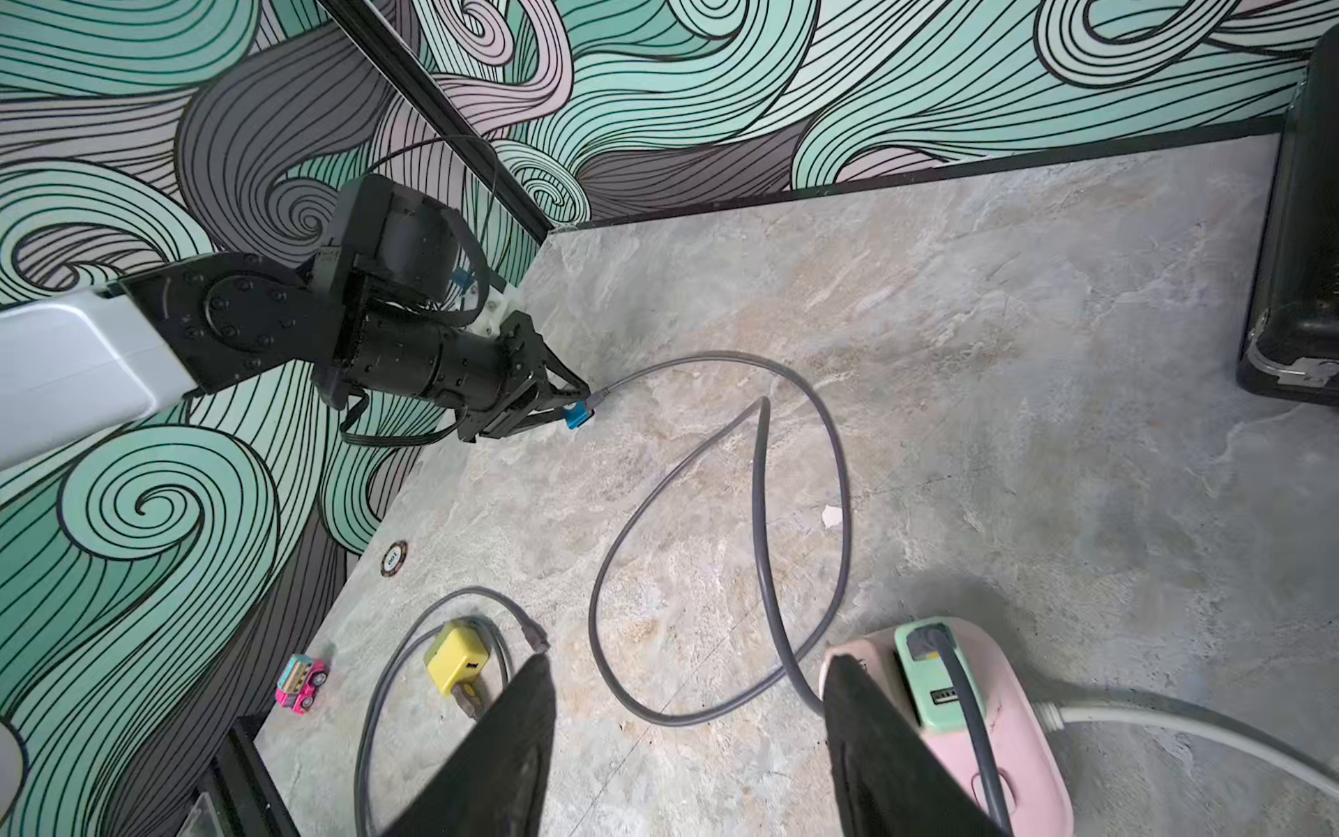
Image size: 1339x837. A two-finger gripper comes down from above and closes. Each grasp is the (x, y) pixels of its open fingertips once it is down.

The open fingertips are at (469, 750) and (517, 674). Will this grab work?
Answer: No

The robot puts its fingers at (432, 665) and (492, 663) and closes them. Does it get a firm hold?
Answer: Yes

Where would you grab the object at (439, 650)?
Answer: [[446, 702], [492, 635]]

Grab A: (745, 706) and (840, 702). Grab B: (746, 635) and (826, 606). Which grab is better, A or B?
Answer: B

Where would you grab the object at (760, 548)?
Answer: [[752, 587], [799, 578]]

